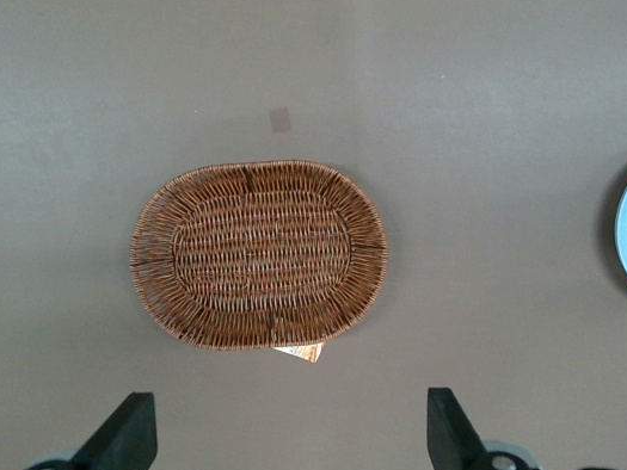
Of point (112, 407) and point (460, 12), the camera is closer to point (460, 12).
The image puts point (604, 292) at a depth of 59.6 centimetres.
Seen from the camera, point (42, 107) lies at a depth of 55.5 centimetres.
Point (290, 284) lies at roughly 58.1 centimetres from the camera.
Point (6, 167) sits 56.4 centimetres from the camera.
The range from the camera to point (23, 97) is 55.3 centimetres.
